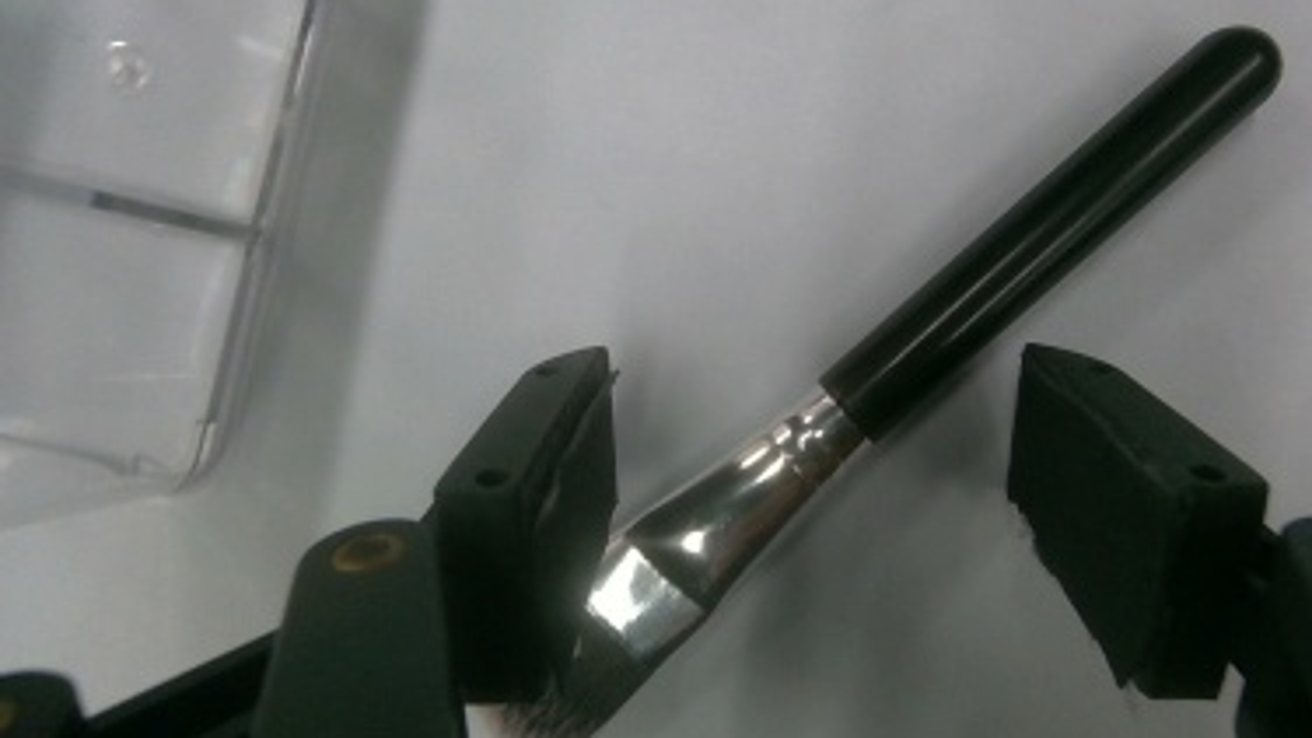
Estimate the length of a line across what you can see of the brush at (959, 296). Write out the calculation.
True size ≈ 13.5 cm
Opposite edges: (501, 732), (1242, 29)
Apparent size = √((1242 − 501)² + (732 − 29)²) = 1021 px
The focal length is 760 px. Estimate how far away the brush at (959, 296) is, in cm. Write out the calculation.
Depth = focal length × true size ÷ apparent size = 760 × 13.5 ÷ 1021 = 10.0 cm
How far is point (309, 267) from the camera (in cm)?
11.9
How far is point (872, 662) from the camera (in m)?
0.11
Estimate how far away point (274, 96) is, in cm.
11.6
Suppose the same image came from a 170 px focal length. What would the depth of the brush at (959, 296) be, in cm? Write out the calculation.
Depth = focal length × true size ÷ apparent size = 170 × 13.5 ÷ 1021 = 2.2 cm
